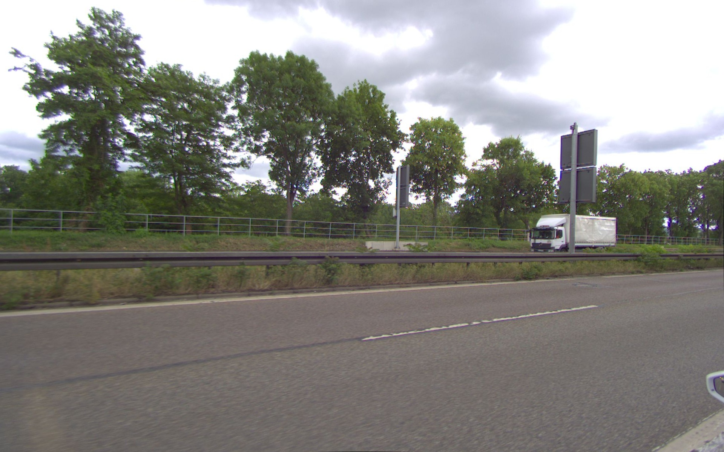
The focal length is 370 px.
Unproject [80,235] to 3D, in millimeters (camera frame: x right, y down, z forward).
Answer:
(-15396, 342, 20097)

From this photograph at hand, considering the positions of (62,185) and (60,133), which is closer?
(60,133)

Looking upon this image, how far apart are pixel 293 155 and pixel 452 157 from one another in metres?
15.8

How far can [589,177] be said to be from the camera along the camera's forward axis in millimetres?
16245

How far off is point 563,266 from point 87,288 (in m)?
14.6

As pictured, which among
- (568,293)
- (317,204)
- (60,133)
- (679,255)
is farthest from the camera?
(317,204)

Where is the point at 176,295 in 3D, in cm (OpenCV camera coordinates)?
(-375, 128, 738)

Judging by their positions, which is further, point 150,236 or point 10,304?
point 150,236

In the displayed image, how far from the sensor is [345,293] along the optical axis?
843 centimetres

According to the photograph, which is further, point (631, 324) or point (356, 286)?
point (356, 286)

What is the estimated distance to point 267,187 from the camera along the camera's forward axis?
33.8 m

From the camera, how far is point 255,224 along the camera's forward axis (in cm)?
3262

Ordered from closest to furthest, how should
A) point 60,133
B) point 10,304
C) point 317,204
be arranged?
point 10,304 → point 60,133 → point 317,204

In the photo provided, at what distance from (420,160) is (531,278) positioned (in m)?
24.9

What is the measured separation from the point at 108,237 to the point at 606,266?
81.9ft

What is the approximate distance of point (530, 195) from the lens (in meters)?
45.6

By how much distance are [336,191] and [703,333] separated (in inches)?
1234

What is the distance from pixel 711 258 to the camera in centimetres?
2255

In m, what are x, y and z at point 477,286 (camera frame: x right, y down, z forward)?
(3.03, 1.51, 10.00)

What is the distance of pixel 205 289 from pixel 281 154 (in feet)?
81.4

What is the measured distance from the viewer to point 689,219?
233 feet

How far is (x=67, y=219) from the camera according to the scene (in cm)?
2396

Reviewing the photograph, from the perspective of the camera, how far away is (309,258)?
368 inches
